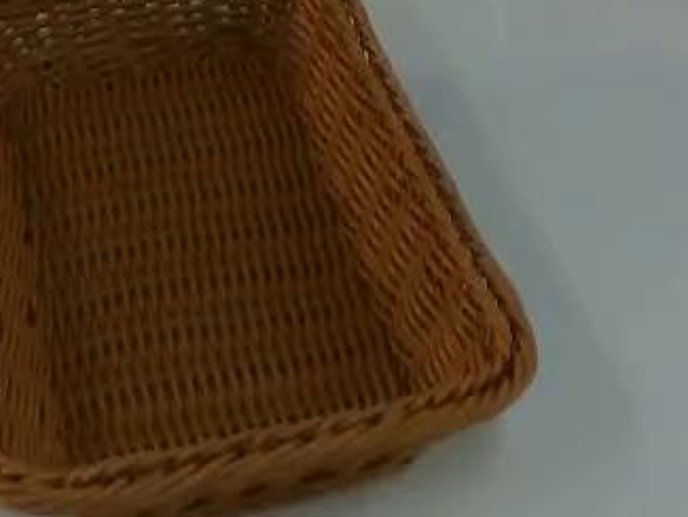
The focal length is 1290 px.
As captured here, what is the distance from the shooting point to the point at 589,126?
2.003 ft

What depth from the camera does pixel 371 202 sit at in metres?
0.517

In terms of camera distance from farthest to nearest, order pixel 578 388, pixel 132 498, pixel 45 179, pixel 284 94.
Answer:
pixel 284 94
pixel 45 179
pixel 578 388
pixel 132 498

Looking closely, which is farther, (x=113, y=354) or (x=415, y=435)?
(x=113, y=354)

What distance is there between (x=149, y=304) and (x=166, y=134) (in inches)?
4.04

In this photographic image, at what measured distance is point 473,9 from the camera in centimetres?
67.0

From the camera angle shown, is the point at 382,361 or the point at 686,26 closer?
the point at 382,361

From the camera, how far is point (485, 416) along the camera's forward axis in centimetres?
40.8

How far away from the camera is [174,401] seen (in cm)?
46.8

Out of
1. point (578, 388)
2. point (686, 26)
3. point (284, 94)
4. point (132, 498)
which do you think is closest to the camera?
point (132, 498)

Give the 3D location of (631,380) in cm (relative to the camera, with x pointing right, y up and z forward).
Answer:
(10.9, -4.7, 50.4)

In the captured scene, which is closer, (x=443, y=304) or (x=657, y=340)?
(x=443, y=304)

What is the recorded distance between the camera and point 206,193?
548mm

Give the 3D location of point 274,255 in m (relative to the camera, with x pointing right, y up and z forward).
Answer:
(-0.028, 0.001, 0.525)

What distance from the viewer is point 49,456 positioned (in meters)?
0.431

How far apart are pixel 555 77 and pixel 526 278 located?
0.135 m

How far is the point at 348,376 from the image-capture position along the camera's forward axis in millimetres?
483

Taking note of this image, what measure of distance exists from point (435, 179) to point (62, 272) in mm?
152

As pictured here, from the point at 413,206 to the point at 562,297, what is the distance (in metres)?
0.085

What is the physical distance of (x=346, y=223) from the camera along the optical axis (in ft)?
1.759

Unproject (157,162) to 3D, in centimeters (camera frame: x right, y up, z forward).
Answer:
(-8.1, 4.2, 56.0)

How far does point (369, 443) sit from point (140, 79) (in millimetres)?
268

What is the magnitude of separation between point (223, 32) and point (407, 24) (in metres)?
0.101
